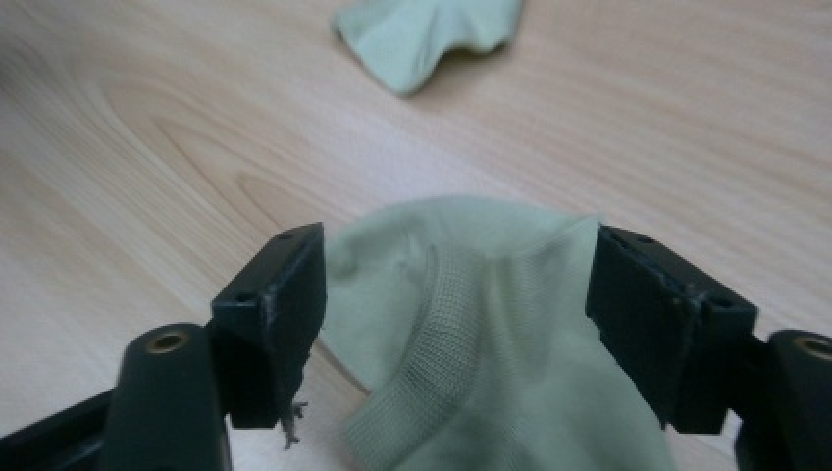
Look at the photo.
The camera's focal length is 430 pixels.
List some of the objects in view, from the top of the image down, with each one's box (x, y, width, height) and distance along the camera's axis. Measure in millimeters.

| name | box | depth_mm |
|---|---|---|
| green cloth | [334, 0, 188, 94] | 190 |
| green cloth | [322, 196, 351, 275] | 128 |

